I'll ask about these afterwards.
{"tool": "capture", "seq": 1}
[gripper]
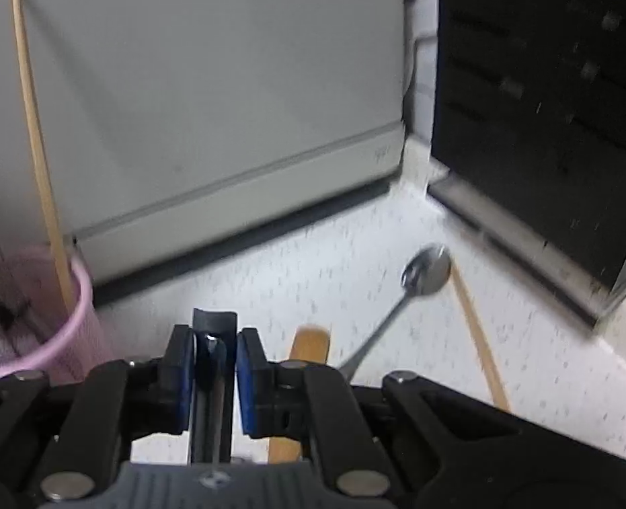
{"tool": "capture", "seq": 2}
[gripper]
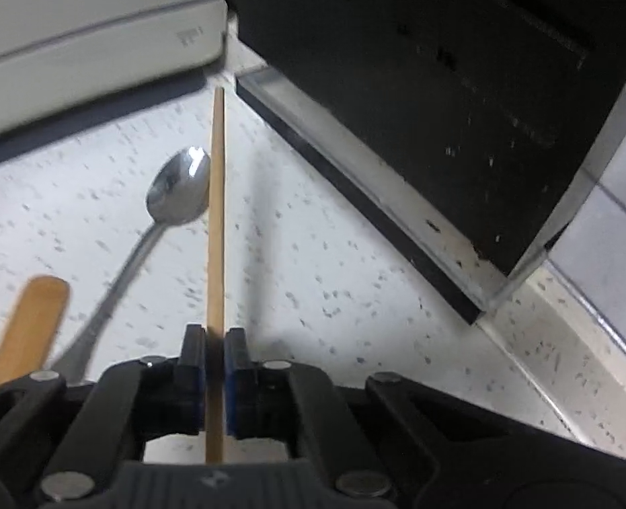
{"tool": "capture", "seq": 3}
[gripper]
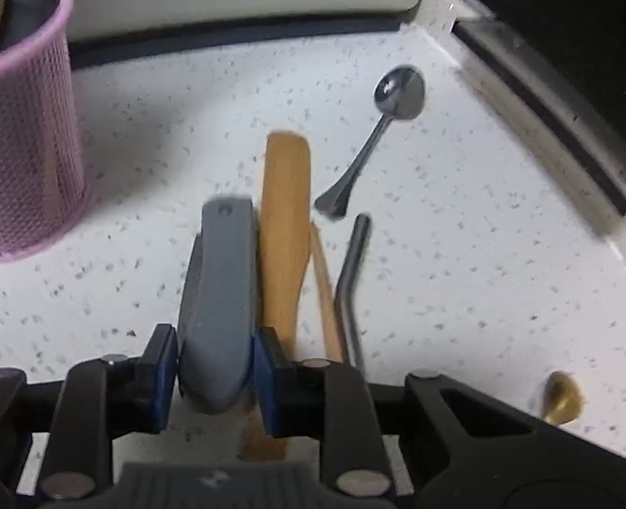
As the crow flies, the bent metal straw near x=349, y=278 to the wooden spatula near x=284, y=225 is 35 mm.
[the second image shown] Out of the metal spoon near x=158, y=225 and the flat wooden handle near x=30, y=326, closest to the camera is the flat wooden handle.
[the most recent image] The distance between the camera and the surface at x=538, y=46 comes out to 224 mm.
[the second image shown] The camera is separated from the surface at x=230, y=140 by 258 mm.
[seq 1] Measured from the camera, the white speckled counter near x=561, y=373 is 267 mm away.
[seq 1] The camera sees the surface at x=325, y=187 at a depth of 370 mm.
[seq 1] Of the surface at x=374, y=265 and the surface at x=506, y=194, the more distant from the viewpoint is the surface at x=374, y=265.
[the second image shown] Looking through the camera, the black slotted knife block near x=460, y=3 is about 111 mm away.
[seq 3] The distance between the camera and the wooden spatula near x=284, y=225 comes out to 209 mm.
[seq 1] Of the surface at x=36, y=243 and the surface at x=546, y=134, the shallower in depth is the surface at x=546, y=134.
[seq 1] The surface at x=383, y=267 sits 340 mm from the camera.
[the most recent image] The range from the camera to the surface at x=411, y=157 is 255 mm.
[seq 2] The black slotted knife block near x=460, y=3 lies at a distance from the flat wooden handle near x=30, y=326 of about 185 mm.
